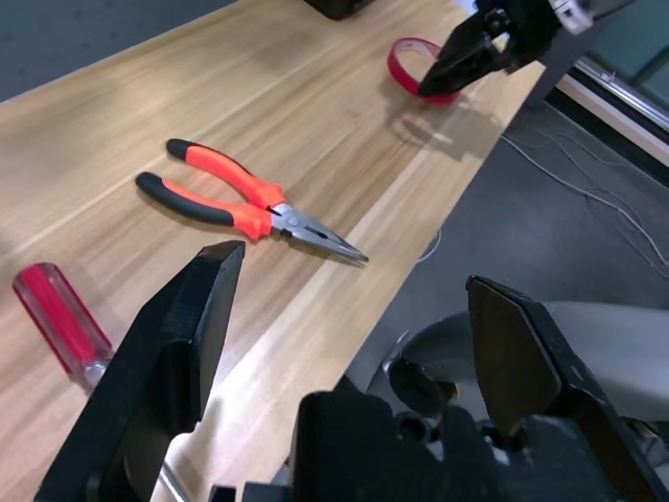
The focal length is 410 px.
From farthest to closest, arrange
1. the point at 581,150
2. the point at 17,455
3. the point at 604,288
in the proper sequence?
the point at 581,150
the point at 604,288
the point at 17,455

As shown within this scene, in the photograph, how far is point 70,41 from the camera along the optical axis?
281 mm

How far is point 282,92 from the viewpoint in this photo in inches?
14.82

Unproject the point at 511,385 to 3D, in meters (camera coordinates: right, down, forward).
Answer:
(0.044, 0.032, 0.101)

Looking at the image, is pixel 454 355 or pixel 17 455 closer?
pixel 17 455

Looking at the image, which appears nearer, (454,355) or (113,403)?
(113,403)

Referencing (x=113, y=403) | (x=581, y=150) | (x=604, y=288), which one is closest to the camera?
(x=113, y=403)

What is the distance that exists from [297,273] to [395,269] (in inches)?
2.88

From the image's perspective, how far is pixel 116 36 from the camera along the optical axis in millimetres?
309

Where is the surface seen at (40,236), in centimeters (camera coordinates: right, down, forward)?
(-18.0, -1.0, 25.3)

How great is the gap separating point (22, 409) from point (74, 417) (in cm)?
2.5

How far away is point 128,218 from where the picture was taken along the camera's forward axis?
0.897ft

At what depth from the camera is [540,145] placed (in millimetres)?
1564

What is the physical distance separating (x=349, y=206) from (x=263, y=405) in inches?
6.35

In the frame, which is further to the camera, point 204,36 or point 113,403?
point 204,36

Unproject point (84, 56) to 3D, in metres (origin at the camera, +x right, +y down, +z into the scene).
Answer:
(-0.180, -0.142, 0.297)

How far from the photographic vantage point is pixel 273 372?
0.792ft

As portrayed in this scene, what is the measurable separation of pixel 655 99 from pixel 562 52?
55.1cm

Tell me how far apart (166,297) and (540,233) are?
4.628ft

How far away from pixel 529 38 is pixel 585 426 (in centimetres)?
35.3

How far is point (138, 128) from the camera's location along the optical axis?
1.032 feet

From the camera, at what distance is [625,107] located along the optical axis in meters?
1.653

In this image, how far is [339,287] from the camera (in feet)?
0.927
